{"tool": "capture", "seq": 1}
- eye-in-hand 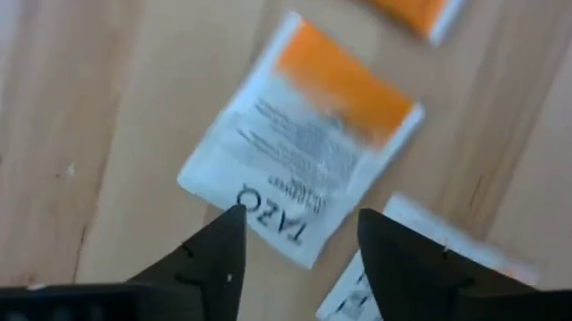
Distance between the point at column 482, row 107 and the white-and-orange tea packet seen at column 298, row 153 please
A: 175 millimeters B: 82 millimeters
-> B
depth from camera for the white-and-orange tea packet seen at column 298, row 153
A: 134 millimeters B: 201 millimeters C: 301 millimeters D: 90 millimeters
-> A
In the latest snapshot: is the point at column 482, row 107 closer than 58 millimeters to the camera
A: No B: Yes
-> A
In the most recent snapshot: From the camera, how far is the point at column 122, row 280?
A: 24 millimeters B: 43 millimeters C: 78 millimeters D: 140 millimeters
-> D
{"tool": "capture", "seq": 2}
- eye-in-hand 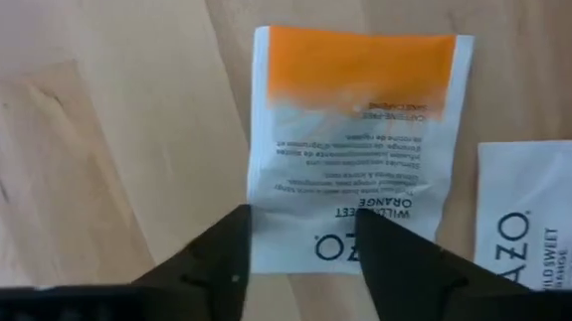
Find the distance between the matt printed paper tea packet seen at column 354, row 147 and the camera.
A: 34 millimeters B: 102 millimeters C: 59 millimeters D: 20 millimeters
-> B
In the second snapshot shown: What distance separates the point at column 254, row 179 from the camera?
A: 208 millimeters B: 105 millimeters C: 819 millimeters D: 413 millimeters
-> B
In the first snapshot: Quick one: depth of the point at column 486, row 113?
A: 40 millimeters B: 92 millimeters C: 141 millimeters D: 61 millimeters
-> C
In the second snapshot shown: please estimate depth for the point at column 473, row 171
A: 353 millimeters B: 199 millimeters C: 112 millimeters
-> C
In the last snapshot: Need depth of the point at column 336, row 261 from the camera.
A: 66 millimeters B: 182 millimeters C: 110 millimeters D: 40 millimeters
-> C
